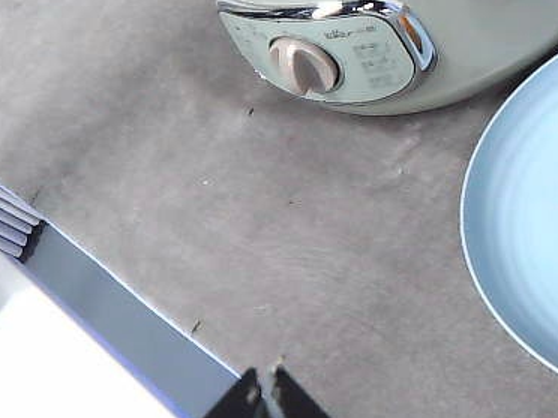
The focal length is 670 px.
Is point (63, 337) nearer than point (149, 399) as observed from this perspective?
No

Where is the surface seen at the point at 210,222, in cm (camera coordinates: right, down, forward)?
(-4.6, 0.9, 45.5)

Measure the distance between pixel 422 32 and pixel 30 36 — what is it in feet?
1.515

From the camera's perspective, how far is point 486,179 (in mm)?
357

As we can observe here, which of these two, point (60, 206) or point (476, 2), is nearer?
point (476, 2)

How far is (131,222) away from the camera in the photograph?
1.610ft

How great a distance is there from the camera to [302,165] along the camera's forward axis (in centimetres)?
44.0

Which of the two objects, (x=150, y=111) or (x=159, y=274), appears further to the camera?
(x=150, y=111)

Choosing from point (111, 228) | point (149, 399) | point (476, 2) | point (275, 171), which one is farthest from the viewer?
point (111, 228)

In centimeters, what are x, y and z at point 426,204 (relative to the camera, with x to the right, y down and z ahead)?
(8.3, -0.2, 38.5)

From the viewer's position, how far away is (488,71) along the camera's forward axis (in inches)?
14.14

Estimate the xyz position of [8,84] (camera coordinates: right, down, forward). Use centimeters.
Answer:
(-25.7, -11.8, 64.8)

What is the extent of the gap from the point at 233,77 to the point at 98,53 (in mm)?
160

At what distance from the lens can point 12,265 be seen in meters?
0.539

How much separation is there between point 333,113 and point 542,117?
133 millimetres

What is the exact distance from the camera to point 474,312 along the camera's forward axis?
345 mm

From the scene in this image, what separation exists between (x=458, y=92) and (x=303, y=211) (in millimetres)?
116

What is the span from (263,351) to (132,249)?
0.139 metres

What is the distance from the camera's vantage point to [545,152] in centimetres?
35.8

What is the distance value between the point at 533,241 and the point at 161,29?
0.361 meters

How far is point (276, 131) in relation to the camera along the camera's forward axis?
463 mm

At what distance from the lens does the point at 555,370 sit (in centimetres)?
29.5

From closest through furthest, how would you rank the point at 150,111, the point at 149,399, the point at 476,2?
the point at 476,2
the point at 149,399
the point at 150,111
